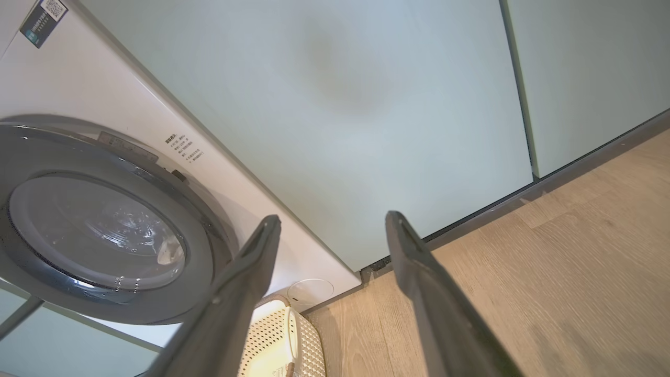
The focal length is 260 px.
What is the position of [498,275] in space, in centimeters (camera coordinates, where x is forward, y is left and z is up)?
(50.4, -33.0, -17.6)

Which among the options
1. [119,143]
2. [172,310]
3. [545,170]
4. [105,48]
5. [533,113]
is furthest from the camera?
[172,310]

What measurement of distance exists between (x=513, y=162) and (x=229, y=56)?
0.503 metres

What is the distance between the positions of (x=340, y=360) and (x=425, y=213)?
1.220 ft

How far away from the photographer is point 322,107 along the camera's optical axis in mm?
362

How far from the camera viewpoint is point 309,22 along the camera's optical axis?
0.302 meters

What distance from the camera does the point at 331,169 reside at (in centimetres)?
42.2

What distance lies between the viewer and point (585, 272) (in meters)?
0.425

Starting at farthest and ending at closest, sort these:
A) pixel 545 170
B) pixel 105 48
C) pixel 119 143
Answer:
1. pixel 545 170
2. pixel 119 143
3. pixel 105 48

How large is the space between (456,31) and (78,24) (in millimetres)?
453

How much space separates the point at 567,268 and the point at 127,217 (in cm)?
81.0

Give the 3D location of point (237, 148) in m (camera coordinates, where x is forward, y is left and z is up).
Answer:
(0.380, 0.143, 0.058)

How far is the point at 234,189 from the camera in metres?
0.419

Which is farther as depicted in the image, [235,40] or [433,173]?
[433,173]

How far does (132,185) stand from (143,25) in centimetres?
21.2

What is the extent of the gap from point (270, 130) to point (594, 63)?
51.4 cm

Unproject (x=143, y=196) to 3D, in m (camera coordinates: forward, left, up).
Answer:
(0.375, 0.283, -0.013)

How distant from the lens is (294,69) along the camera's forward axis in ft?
1.081

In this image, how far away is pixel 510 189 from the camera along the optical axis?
50.8 cm

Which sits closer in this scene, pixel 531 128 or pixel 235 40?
pixel 235 40

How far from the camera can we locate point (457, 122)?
0.406 m

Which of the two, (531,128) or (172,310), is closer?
(531,128)

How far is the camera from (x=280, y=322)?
0.637 m
